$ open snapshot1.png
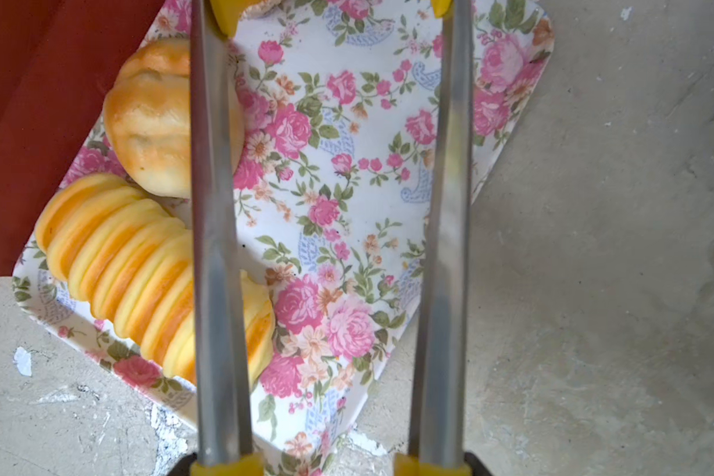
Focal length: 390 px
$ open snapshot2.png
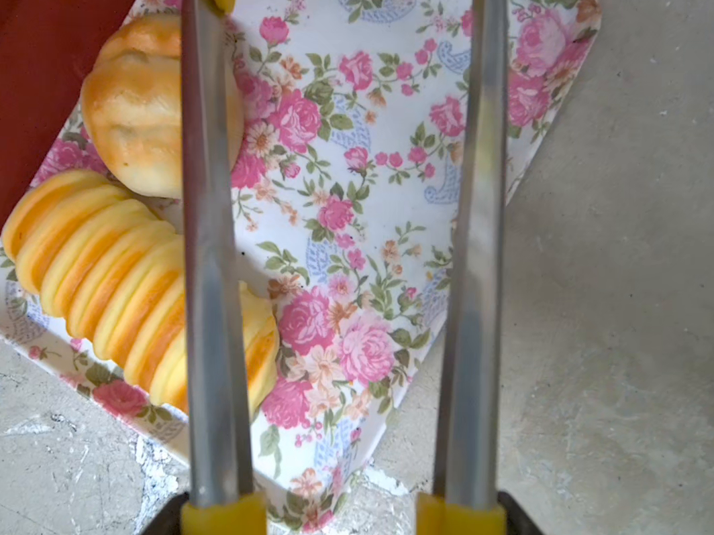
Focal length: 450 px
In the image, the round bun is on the left.
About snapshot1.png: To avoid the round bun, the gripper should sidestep right.
